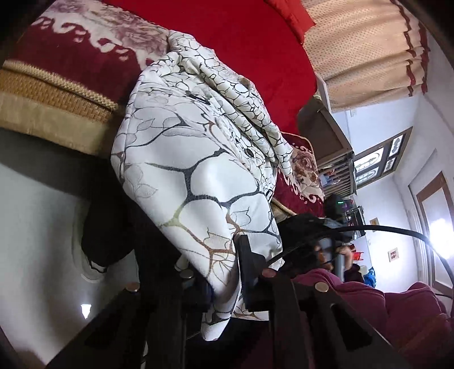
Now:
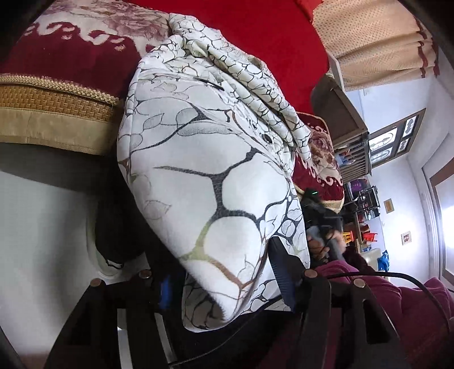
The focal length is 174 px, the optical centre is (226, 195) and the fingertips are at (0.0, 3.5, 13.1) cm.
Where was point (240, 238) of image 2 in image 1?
[204, 214]
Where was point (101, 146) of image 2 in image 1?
[97, 147]
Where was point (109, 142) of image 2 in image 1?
[104, 144]
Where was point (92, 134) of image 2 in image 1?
[90, 134]
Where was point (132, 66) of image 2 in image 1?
[132, 78]
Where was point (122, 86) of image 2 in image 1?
[122, 94]
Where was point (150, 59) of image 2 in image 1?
[149, 73]
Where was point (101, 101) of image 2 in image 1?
[102, 105]
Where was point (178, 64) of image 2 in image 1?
[173, 79]
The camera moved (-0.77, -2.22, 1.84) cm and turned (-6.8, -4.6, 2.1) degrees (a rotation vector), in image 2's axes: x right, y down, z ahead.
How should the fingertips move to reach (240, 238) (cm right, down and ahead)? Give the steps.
Same point in image 1: (204, 214)
Lens distortion: small
With the camera's turn undone = (204, 214) rotated by (6.8, 4.6, -2.1) degrees = (219, 194)
Parallax in y = 194 - 238 = -44 px
Pixels from centre = 194 - 195 = -1 px
Depth = (focal length × move down - pixels from centre × move ahead) / parallax = (174 × (-2.22) - (-1) × 1.84) / (-44) = (-386.28 - (-1.84)) / (-44) = -384.44 / (-44) = 8.7 cm
Right of the camera = (x - centre x) × depth / focal length = (240 - 226) × 8.7 / 174 = 0.7 cm
Down from the camera = (y - centre y) × depth / focal length = (238 - 195) × 8.7 / 174 = 2.1 cm
From the fingertips = (right, down, depth) - fingertips = (0.7, 2.1, 8.7) - (0.0, 3.5, 13.1) = (0.7, -1.4, -4.4) cm
Between the fingers? no
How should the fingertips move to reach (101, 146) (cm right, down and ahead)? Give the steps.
Same point in image 1: (97, 147)
Lens distortion: significant, but it mostly cancels in the depth
With the camera's turn undone = (97, 147) rotated by (6.8, 4.6, -2.1) degrees = (111, 132)
Parallax in y = 132 - 146 = -14 px
Pixels from centre = 132 - 195 = -63 px
Depth = (focal length × move down - pixels from centre × move ahead) / parallax = (174 × (-2.22) - (-63) × 1.84) / (-14) = (-386.28 - (-115.92)) / (-14) = -270.36 / (-14) = 19.3 cm
Right of the camera ≈ -17.6 cm
Down from the camera ≈ -6.9 cm
From the fingertips = (right, down, depth) - fingertips = (-17.6, -6.9, 19.3) - (0.0, 3.5, 13.1) = (-17.6, -10.4, 6.2) cm
Between the fingers? no
